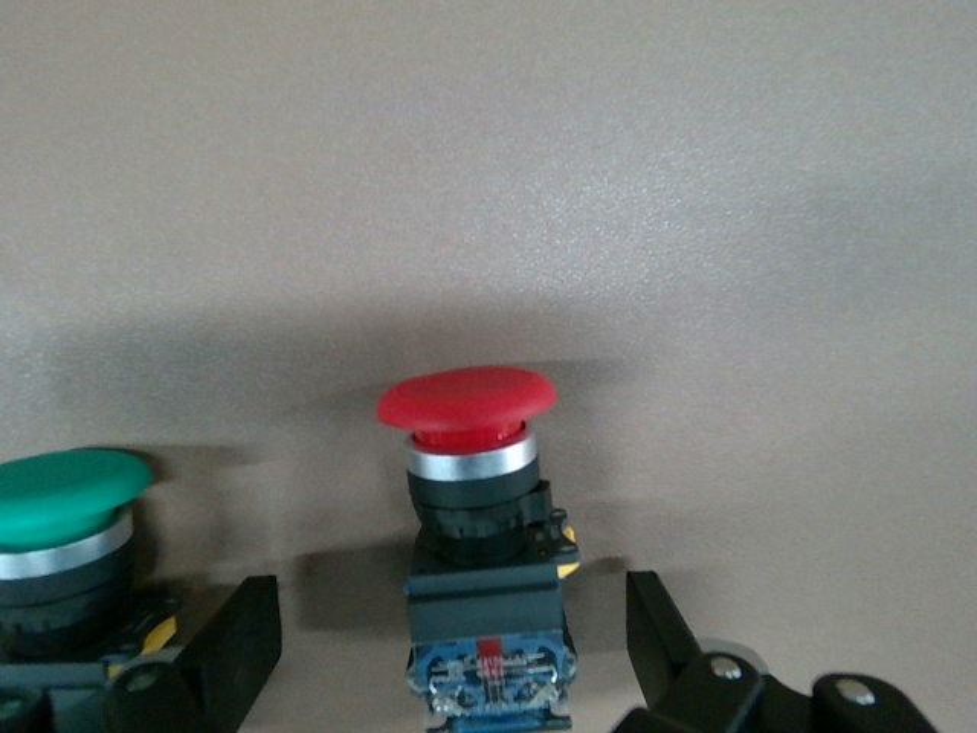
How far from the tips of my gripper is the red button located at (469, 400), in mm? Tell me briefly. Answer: About 66mm from the red button located at (469, 400).
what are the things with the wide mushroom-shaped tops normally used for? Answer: they're push buttons, pressed to start or stop a machine.
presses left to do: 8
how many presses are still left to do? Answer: there are 8 presses left to do.
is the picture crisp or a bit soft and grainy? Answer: a bit soft and grainy
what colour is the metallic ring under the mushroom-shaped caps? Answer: silver
